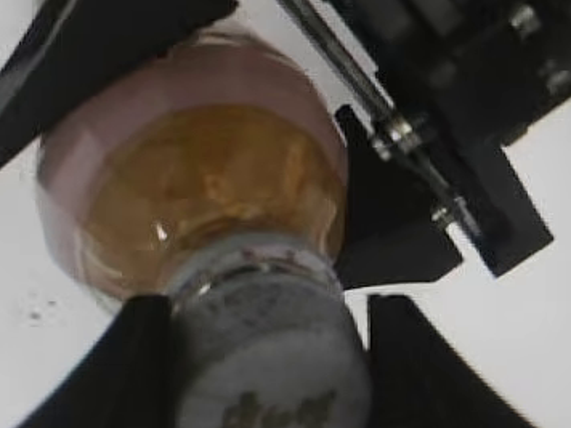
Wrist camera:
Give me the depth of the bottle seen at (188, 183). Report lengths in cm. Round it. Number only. 13
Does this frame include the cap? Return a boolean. true
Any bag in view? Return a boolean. false
